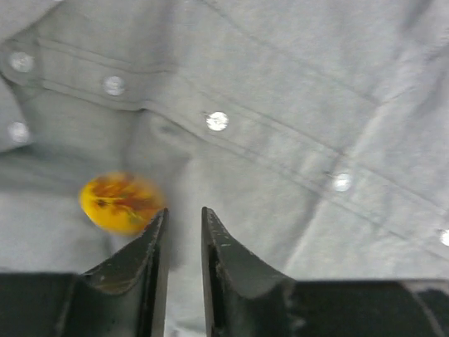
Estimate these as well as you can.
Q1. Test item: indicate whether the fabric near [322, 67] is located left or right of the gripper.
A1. In this image, the fabric near [322, 67] sits on the gripper's right.

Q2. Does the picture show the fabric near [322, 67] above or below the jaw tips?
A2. In the picture, the fabric near [322, 67] is above the jaw tips.

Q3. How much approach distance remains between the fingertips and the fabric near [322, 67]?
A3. Along where the gripper points, the separation between its tips and the fabric near [322, 67] is 9.4 cm.

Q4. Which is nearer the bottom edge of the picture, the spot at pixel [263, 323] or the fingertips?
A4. The spot at pixel [263, 323] is closer to the bottom edge than the fingertips.

